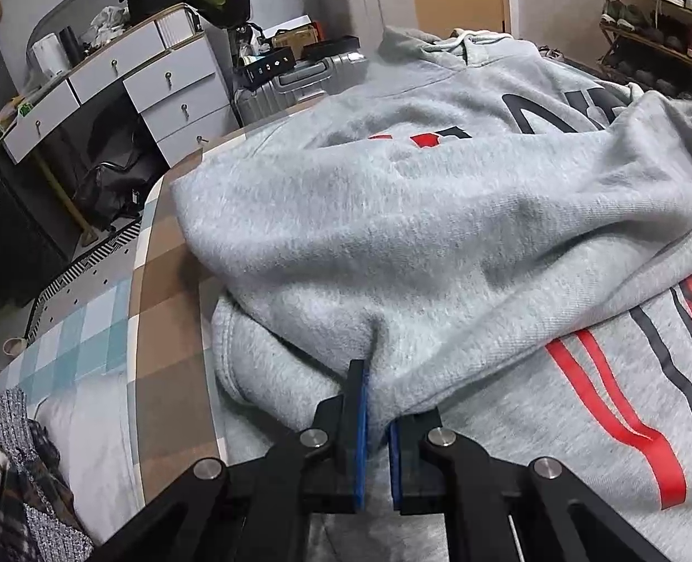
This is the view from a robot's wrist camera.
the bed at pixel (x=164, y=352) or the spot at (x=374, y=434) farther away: bed at pixel (x=164, y=352)
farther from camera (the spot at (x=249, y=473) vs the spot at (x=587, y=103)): spot at (x=587, y=103)
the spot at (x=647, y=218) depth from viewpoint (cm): 11.6
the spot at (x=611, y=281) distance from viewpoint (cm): 12.1
